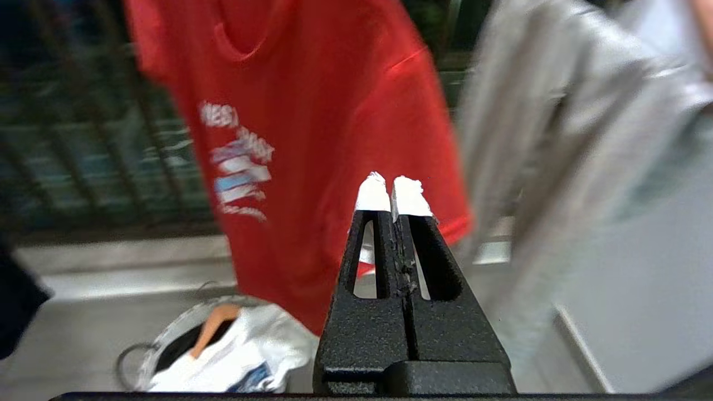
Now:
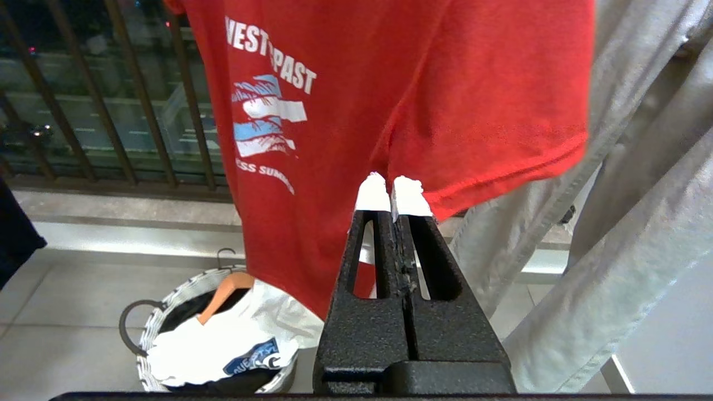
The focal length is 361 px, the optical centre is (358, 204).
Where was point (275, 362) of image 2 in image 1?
[269, 384]
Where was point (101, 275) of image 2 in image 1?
[85, 322]
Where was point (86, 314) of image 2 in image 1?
[75, 363]
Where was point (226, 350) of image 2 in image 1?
[221, 380]
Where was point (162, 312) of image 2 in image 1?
[155, 352]
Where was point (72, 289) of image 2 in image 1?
[56, 340]
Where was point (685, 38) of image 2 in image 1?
[562, 92]
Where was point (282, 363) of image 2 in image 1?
[275, 384]
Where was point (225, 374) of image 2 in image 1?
out of view
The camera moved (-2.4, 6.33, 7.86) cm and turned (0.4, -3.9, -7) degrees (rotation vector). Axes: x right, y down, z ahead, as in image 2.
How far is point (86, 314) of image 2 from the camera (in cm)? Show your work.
Match in image 1: (75, 363)
Lens distortion: small
Without the rotation = (75, 363) rotated by (-0.4, 3.9, 7) degrees = (96, 325)
Parallax in y = 325 - 314 = 11 px
Pixels from centre = 325 - 204 = 121 px
Depth = (focal length * move down - pixels from centre * move ahead) / parallax = (361 * 6.33 - 121 * 7.86) / 11 = (2285.13 - 951.06) / 11 = 1334.07 / 11 = 121.3 cm
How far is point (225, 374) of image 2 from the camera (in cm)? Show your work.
Match in image 1: out of view, so can't triangulate
Depth by eye ≈ 79.8 cm
